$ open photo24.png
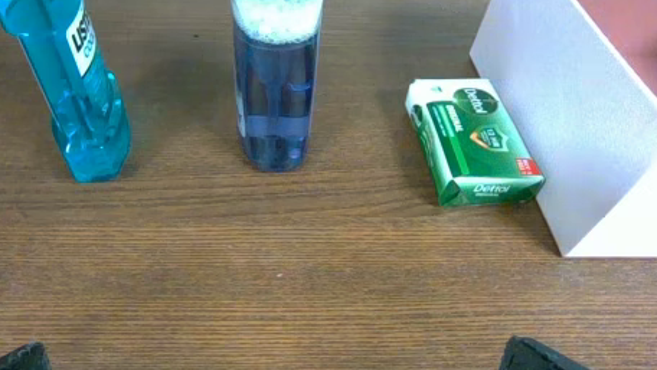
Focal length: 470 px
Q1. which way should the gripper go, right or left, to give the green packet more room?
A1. left

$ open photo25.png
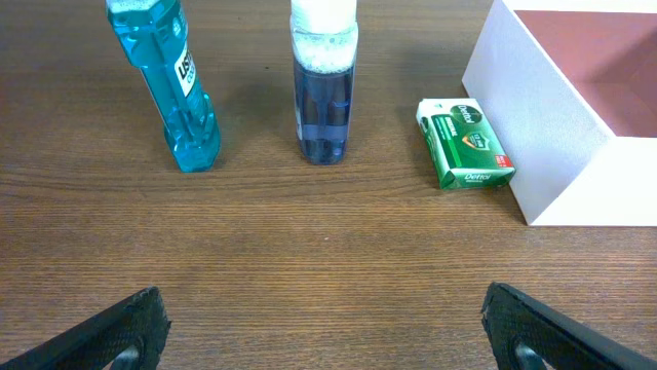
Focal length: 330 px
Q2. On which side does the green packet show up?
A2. right

